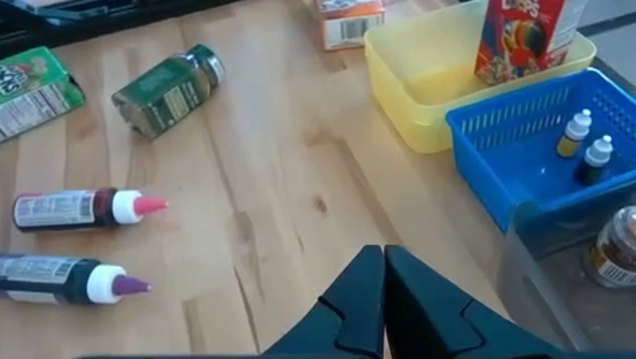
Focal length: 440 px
1. Where along the depth axis is point (146, 190), counting from the camera? In cm, please.
41.3 centimeters
2. Where along the depth axis is point (94, 230), counting from the camera? In cm, please.
38.9 centimeters
3. Where along the depth axis is point (235, 67), counting from the camera? In cm, please.
51.7 centimeters
4. Where along the depth axis is point (258, 149), counting from the camera? In cm, please.
43.1 centimeters
5. Where along the depth axis is point (2, 67), counting from the camera? In cm, please.
48.9 centimeters
